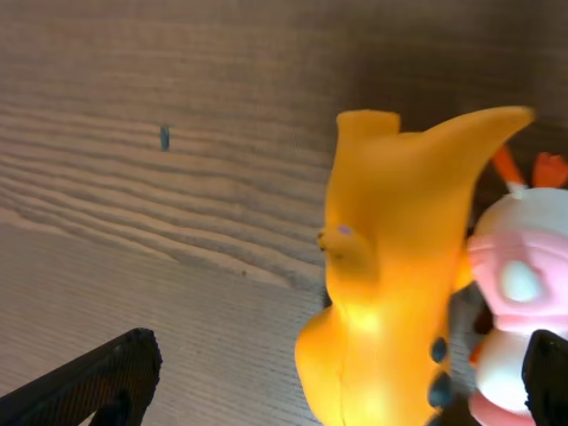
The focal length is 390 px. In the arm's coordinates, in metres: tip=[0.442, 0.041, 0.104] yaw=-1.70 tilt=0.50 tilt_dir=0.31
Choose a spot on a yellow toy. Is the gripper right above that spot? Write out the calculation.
Yellow toy: at (372, 360)
Spot straight below the gripper: (361, 306)
Error right in the picture ≈ 0.003 m
Error up in the picture ≈ -0.022 m
Picture right, in the arm's axes = (cos(yaw), sin(yaw)) = (cos(-1.70), sin(-1.70)) = (-0.129, -0.992)
Picture up, in the arm's axes = (-sin(yaw), cos(yaw)) = (0.992, -0.129)
Move = error right * picture right + error up * picture up = 0.003 * (-0.129, -0.992) + (-0.022) * (0.992, -0.129) = (-0.022, 0.000) m
Target = tip + move = (0.442, 0.041) + (-0.022, 0.000) = (0.420, 0.041) m
Length of the move = sqrt((-0.022)^2 + 0.000^2) = 0.022 m
Lined up (within 0.02 m)? 0.022 >= 0.02, so no
